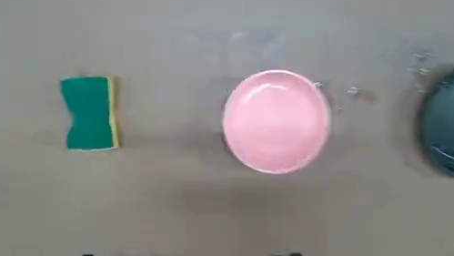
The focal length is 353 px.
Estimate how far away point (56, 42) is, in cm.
49.7
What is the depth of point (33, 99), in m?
0.516
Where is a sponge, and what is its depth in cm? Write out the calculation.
Location: (90, 113)
Opposite edges: (87, 76), (92, 149)
Size in pixels = √((92 - 87)² + (149 - 76)²) = 73 px
Physical size ≈ 10.1 cm
Distance = focal length × physical size / size in pixels = 353 × 10.1 / 73 = 48.8 cm
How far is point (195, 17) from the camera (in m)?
0.482
